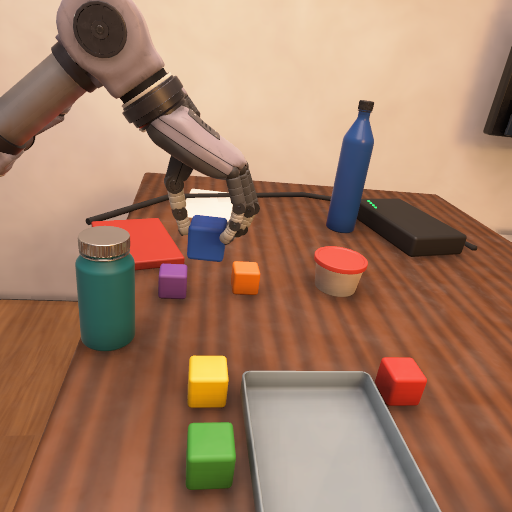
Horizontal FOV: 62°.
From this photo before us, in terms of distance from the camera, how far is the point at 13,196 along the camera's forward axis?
1.701 m

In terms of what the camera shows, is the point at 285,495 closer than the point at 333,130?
Yes

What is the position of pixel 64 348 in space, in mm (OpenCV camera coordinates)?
(-731, 353, 1635)

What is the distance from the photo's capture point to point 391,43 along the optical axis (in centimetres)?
162.2

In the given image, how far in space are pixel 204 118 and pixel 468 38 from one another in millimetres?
1063

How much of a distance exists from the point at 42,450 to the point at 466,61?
1.897 m

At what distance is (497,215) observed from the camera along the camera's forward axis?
6.620ft

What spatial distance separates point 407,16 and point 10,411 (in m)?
1.931

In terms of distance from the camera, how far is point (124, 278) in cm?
52.1

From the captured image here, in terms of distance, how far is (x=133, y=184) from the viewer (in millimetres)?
1739

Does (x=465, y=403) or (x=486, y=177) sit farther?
(x=486, y=177)

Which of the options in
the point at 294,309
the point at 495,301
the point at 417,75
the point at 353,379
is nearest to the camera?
the point at 353,379

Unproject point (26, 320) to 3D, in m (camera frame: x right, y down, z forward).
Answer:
(-0.944, 0.265, 1.761)

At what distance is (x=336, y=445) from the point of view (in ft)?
1.506

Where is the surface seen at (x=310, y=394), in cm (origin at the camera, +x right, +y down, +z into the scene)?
(6.7, 16.9, 52.4)

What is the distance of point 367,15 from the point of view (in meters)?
1.570

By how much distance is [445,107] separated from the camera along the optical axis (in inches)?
69.19

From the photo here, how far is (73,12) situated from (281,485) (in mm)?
463

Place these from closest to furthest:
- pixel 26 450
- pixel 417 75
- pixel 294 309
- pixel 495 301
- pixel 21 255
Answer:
pixel 294 309, pixel 495 301, pixel 26 450, pixel 417 75, pixel 21 255

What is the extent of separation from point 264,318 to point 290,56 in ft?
4.140

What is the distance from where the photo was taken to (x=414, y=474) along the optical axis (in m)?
0.415

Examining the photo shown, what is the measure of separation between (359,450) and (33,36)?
1647 millimetres

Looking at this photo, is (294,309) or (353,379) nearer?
(353,379)
